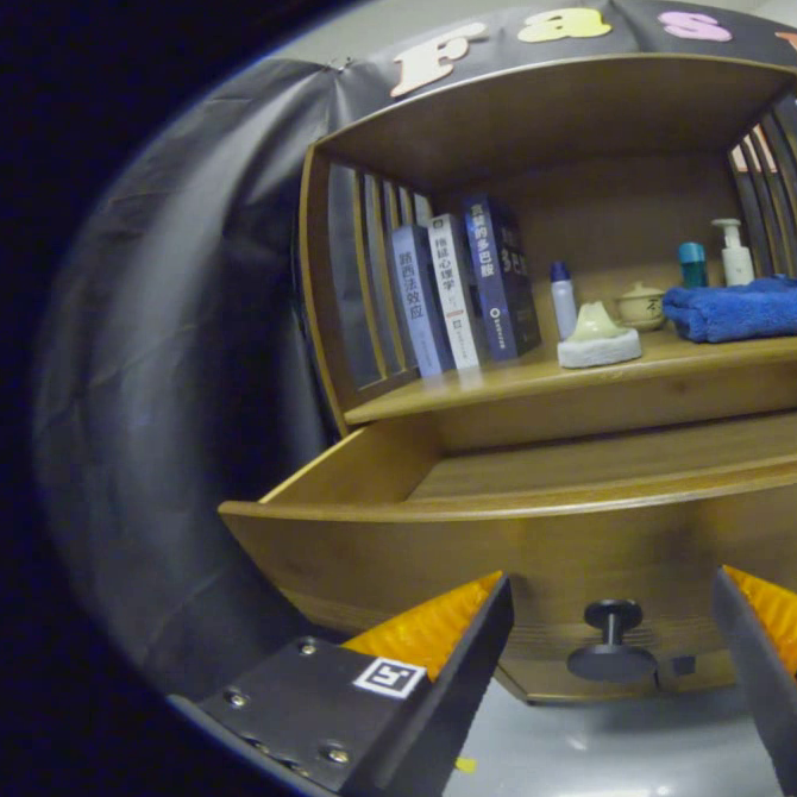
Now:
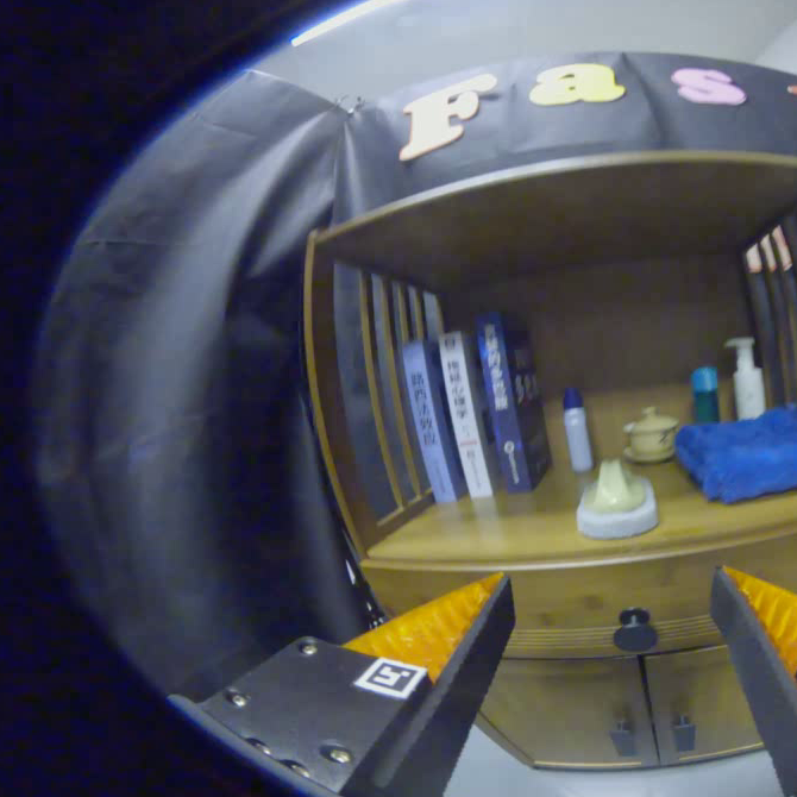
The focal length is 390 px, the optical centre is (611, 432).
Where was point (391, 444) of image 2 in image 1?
[379, 316]
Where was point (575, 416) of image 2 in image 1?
[562, 287]
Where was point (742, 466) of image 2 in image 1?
[727, 304]
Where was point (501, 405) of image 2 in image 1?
[487, 272]
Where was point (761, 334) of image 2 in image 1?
[749, 224]
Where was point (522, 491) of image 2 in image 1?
[509, 358]
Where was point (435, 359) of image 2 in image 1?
[424, 240]
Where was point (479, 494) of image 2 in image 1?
[466, 364]
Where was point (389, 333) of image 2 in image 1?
[380, 222]
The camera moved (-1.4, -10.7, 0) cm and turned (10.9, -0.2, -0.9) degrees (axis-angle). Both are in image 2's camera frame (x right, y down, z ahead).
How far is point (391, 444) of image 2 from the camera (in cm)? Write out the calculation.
Match in image 1: (379, 316)
Lens distortion: too large to triangulate
Estimated depth ≈ 42.6 cm
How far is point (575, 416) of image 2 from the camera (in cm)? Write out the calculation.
Match in image 1: (562, 287)
Lens distortion: too large to triangulate
Estimated depth ≈ 54.9 cm
